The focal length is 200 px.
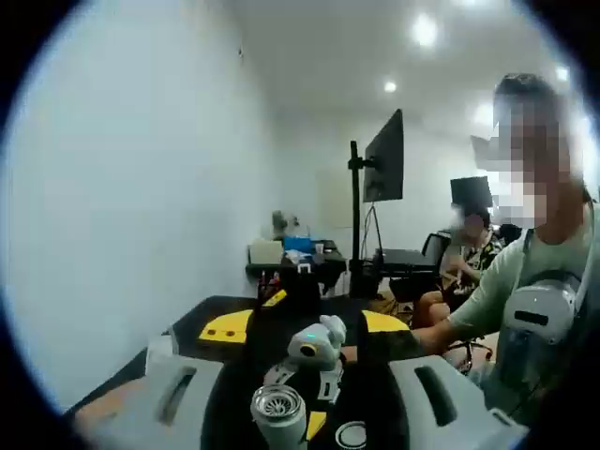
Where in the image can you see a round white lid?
[352,434]

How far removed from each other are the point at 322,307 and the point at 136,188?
0.726m

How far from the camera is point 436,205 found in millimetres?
2407

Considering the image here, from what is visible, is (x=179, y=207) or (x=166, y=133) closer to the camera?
(x=166, y=133)

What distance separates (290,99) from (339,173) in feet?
3.651

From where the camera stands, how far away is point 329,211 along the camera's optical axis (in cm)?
245.4

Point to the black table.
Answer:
[212,314]

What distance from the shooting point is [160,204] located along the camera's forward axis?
0.515 m

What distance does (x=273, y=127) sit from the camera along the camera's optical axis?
2264 millimetres

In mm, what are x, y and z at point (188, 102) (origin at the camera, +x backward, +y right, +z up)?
(-599, -471, 504)

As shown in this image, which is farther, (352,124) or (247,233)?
(352,124)

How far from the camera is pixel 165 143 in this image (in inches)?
20.08

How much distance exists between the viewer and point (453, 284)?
3.732 feet

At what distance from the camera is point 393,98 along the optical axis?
1.900 metres

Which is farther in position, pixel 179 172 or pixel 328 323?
pixel 179 172

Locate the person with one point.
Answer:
[538, 251]

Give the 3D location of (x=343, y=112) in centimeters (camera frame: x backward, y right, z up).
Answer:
(-229.8, 53.6, 150.7)

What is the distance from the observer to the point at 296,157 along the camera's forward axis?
2.395 metres

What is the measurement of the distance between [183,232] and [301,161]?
1.983 meters

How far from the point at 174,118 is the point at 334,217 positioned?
212.7 cm

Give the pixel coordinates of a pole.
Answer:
(355, 206)
